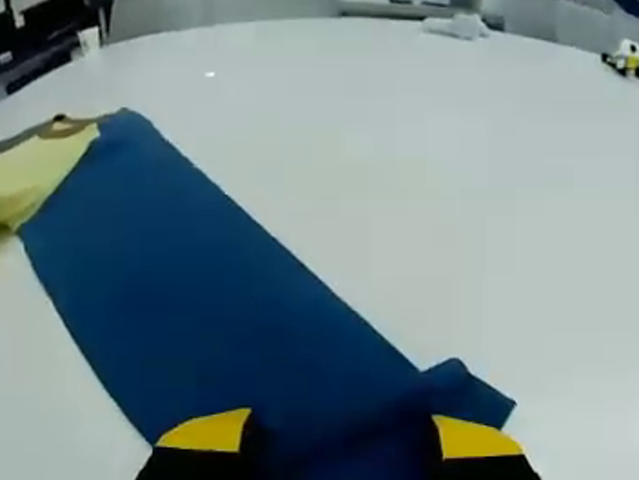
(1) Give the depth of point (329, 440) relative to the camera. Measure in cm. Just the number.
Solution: 11.5
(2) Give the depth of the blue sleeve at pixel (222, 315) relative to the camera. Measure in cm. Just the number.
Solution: 16.1
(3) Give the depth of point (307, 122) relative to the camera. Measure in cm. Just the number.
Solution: 32.7
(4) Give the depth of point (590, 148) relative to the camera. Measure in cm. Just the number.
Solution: 29.4
